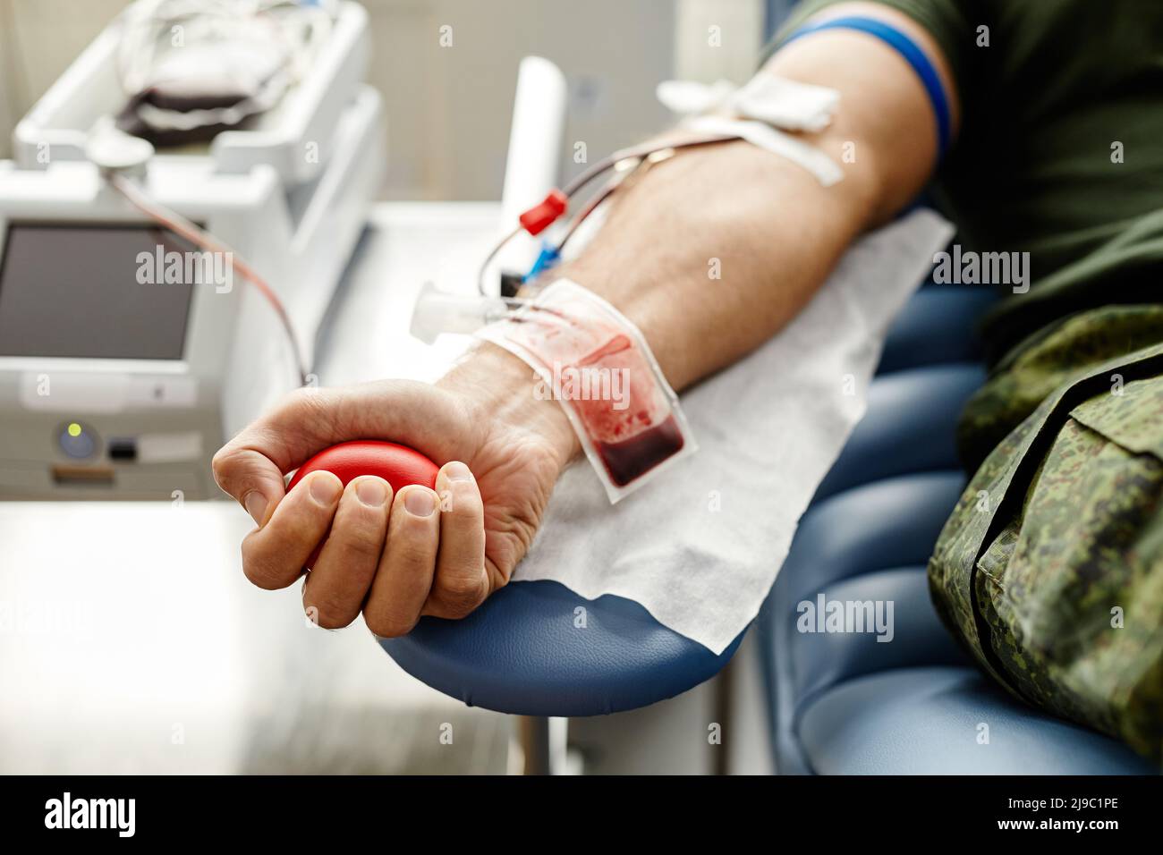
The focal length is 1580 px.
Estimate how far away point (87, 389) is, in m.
0.845
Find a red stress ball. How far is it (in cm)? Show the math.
Location: (370, 463)
Edges: (294, 474), (438, 467)
Size in the image = sqrt((438 - 294)^2 + (474 - 467)^2) = 144 px
Real size ≈ 6.3 cm
Depth = focal length * real size / size in the image = 1580 * 6.3 / 144 = 69.1 cm
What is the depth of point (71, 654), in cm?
110.5
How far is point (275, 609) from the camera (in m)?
1.165
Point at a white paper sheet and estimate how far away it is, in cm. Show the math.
Location: (740, 457)
Edges: (597, 596), (946, 224)
Size in the image = sqrt((946 - 597)^2 + (596 - 224)^2) = 510 px
Real size ≈ 25.6 cm
Depth = focal length * real size / size in the image = 1580 * 25.6 / 510 = 79.3 cm
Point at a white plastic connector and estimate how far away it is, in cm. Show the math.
Location: (453, 313)
Edges: (411, 317), (507, 308)
Size in the image = sqrt((507 - 411)^2 + (317 - 308)^2) = 96 px
Real size ≈ 4.9 cm
Depth = focal length * real size / size in the image = 1580 * 4.9 / 96 = 80.6 cm
